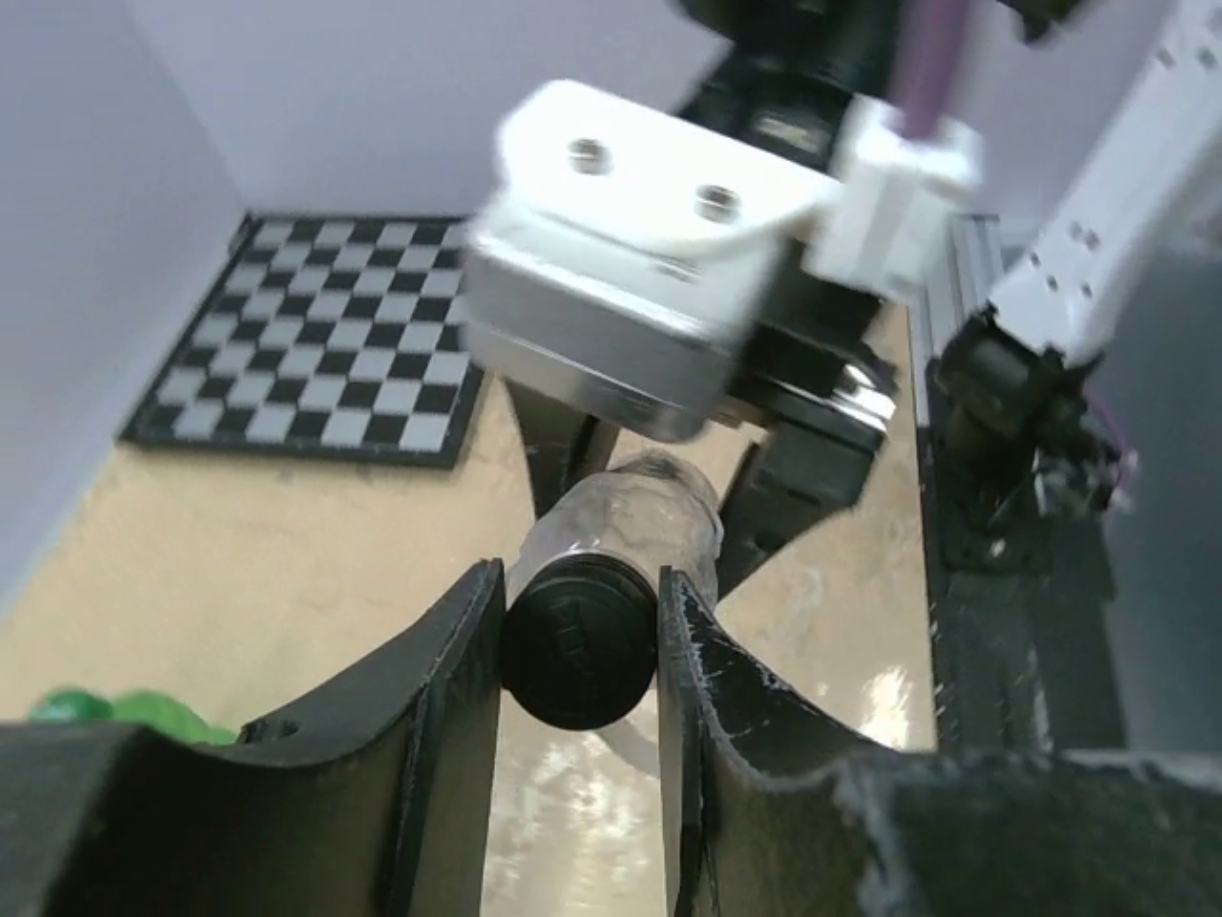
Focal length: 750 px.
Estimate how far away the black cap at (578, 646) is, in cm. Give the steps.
True span ≈ 3.3 cm
Opposite edges: (578, 556), (578, 728)
Span in pixels = 728 - 556 = 172 px
Depth = focal length * true span / span in pixels = 750 * 3.3 / 172 = 14.4 cm
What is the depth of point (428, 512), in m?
0.600
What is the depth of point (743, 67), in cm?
17.4
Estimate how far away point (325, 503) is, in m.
0.614
